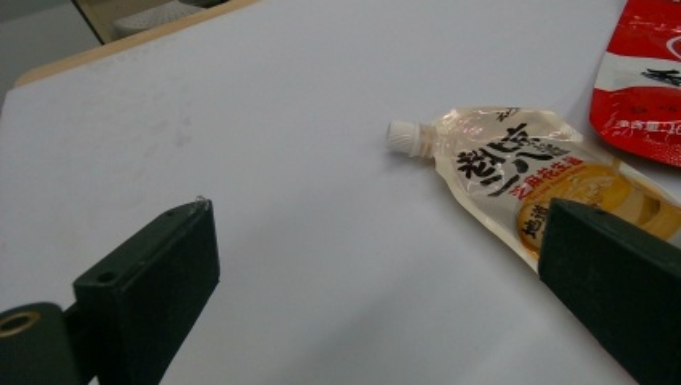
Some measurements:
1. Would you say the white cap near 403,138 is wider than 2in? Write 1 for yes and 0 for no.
0
